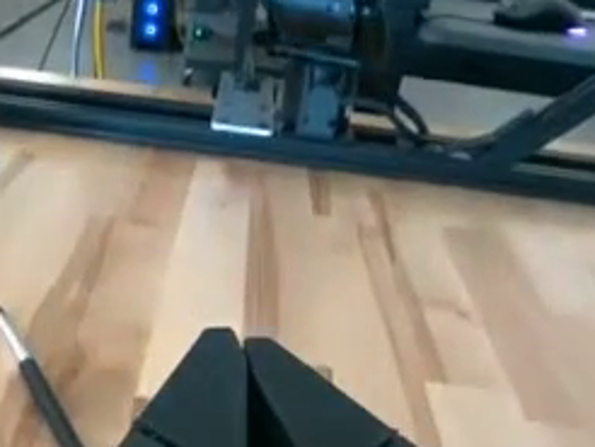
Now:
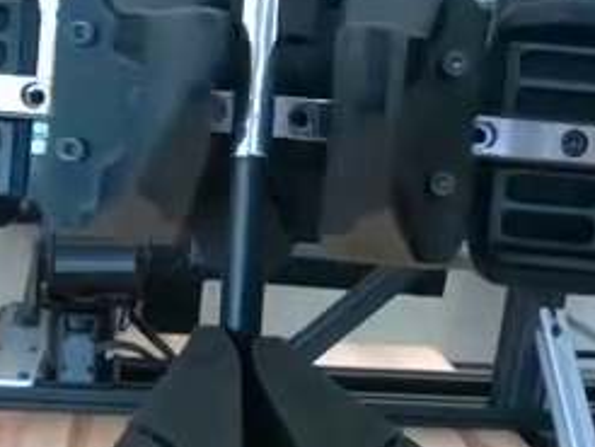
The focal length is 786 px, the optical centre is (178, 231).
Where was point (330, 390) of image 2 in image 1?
on the gripper
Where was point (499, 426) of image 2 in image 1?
out of view
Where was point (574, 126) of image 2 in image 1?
out of view
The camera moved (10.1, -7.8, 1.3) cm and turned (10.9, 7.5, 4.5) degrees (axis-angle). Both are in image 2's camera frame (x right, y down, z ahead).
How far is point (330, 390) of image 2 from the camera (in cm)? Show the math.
In image 1: it moves with the camera, so can't triangulate
Depth by eye: about 8.6 cm
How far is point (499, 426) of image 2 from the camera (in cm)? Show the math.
In image 1: out of view, so can't triangulate
Depth by eye: about 62.5 cm
